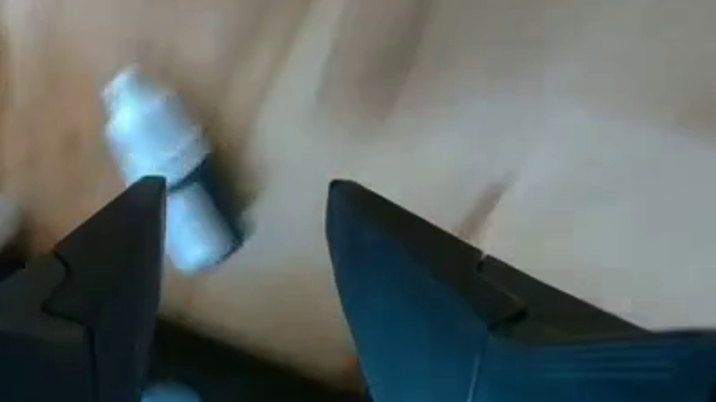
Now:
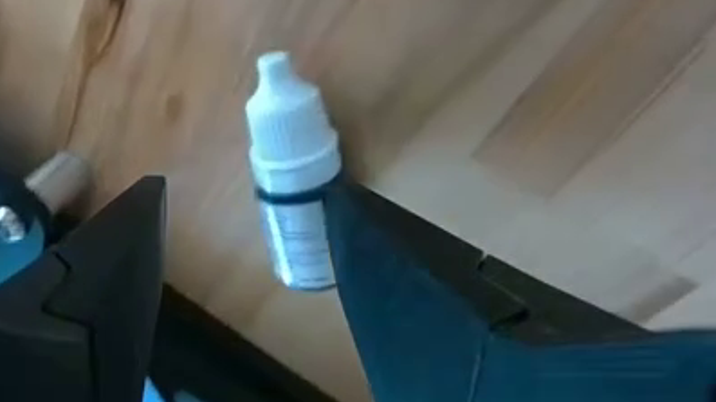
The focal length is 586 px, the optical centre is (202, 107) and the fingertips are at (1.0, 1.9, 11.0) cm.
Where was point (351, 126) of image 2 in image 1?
[209, 108]
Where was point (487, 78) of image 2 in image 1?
[299, 42]
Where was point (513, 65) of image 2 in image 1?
[314, 28]
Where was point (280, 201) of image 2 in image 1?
[173, 189]
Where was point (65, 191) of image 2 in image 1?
[6, 232]
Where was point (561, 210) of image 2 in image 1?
[394, 133]
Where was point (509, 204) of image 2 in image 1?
[355, 138]
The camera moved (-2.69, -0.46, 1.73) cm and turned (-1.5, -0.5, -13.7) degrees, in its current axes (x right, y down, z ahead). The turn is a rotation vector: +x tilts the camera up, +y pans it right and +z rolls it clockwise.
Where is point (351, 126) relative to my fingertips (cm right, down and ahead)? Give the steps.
In image 1: (209, 108)
Lens distortion: small
Without the rotation = (209, 108) rotated by (1.5, 0.5, 13.7) degrees = (215, 95)
Parallax in x = 215 − 351 = -136 px
Pixels from centre = 215 − 202 = 13 px
Depth = (focal length × move right − pixels from centre × move ahead) / parallax = (586 × (-2.69) − 13 × 1.73) / (-136) = (-1576.34 − 22.49) / (-136) = -1598.83 / (-136) = 11.8 cm
Right of the camera = (x − centre x) × depth / focal length = (351 − 202) × 11.8 / 586 = 3.0 cm
Down from the camera = (y − centre y) × depth / focal length = (126 − 107) × 11.8 / 586 = 0.4 cm
Offset = (right, down, depth) − fingertips = (3.0, 0.4, 11.8) − (1.0, 1.9, 11.0) = (2.0, -1.5, 0.8) cm
Between the fingers? maybe
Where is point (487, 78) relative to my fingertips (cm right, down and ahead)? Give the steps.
In image 1: (299, 42)
Lens distortion: small
Without the rotation = (299, 42) rotated by (1.5, 0.5, 13.7) degrees = (319, 52)
Parallax in x = 319 − 487 = -168 px
Pixels from centre = 319 − 202 = 117 px
Depth = (focal length × move right − pixels from centre × move ahead) / parallax = (586 × (-2.69) − 117 × 1.73) / (-168) = (-1576.34 − 202.41) / (-168) = -1778.75 / (-168) = 10.6 cm
Right of the camera = (x − centre x) × depth / focal length = (487 − 202) × 10.6 / 586 = 5.2 cm
Down from the camera = (y − centre y) × depth / focal length = (78 − 107) × 10.6 / 586 = -0.5 cm
Offset = (right, down, depth) − fingertips = (5.2, -0.5, 10.6) − (1.0, 1.9, 11.0) = (4.2, -2.4, -0.4) cm
Between the fingers? no
